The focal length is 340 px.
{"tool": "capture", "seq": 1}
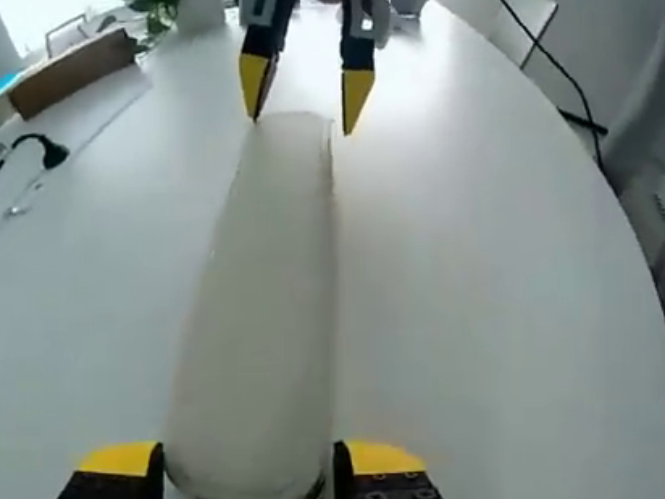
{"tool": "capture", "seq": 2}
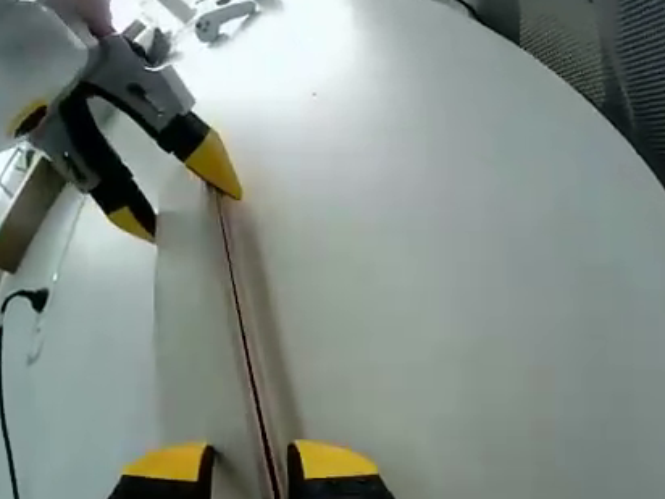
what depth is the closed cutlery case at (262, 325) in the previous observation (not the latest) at 122 mm
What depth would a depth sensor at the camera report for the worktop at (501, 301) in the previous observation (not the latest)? 167 mm
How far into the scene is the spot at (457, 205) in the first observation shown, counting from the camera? 215 mm
